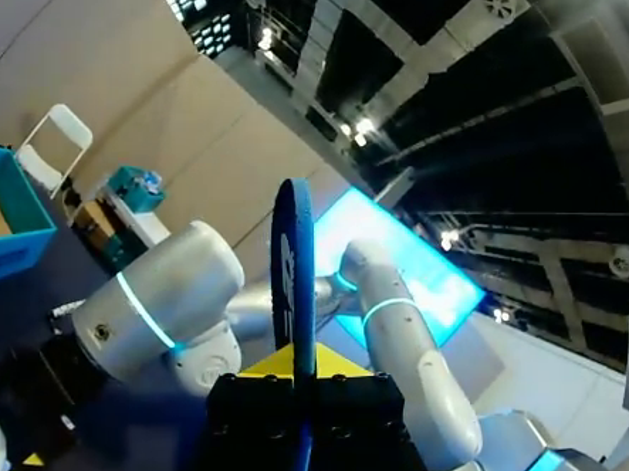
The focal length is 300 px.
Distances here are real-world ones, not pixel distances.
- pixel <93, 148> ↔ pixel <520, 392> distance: 418 cm
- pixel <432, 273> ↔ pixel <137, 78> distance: 266 cm
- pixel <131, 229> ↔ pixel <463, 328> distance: 259 cm
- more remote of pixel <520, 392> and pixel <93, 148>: pixel <93, 148>
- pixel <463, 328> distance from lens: 217 cm
